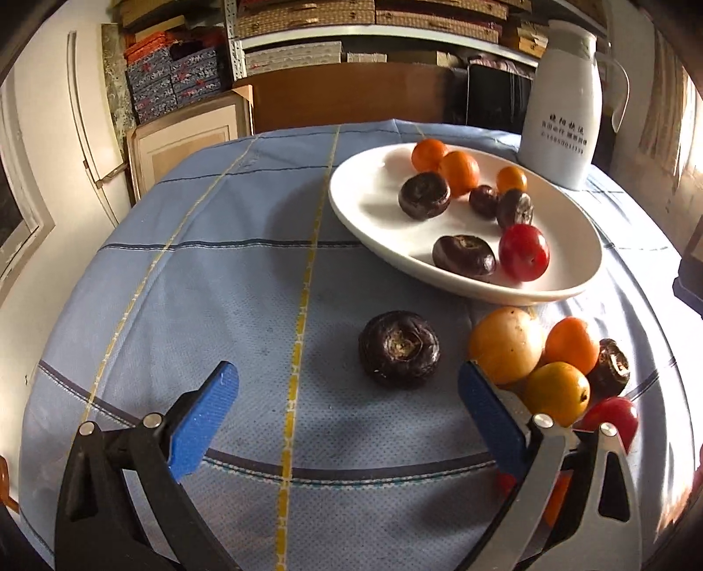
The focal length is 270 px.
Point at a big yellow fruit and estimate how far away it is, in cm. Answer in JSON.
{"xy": [506, 344], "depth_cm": 11.3}
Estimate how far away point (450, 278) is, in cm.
13.2
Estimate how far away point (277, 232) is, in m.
0.229
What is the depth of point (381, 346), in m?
0.128
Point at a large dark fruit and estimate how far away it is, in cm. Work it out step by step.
Pixel: (399, 345)
Edges: (359, 349), (439, 349)
Size in pixels = 439 - 359 = 80 px
True size ≈ 4.0 cm
Distance from the camera = focal length · true size / size in pixels = 270 · 4.0 / 80 = 13.5 cm
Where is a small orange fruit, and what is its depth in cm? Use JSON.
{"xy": [570, 344], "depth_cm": 10.9}
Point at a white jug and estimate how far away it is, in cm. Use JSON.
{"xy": [545, 155], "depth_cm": 30.9}
